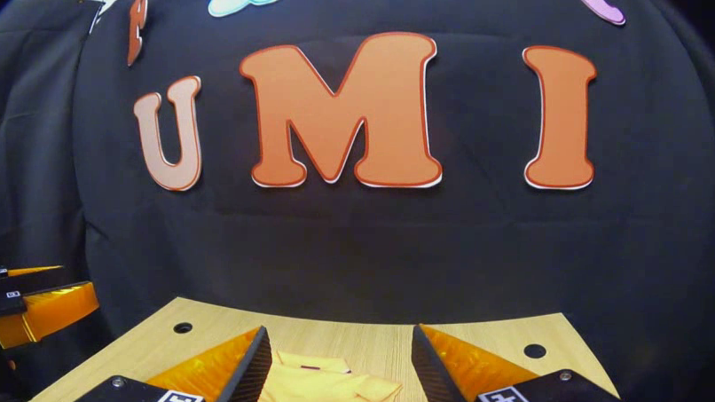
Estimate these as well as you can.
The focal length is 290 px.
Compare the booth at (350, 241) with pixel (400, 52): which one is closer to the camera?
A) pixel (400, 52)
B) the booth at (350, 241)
A) pixel (400, 52)
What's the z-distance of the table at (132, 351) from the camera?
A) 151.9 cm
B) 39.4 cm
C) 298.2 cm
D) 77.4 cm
B) 39.4 cm
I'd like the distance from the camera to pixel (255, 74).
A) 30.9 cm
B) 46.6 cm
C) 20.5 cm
B) 46.6 cm
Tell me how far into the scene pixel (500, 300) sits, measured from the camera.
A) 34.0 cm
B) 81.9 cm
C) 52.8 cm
C) 52.8 cm
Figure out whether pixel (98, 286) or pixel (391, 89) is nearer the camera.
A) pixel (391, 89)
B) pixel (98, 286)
A) pixel (391, 89)
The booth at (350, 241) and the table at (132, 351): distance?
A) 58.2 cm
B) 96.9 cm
A) 58.2 cm
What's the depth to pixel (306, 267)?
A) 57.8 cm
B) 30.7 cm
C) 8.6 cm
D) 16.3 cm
A) 57.8 cm
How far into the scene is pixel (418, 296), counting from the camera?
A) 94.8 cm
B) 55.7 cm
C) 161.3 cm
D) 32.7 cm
B) 55.7 cm
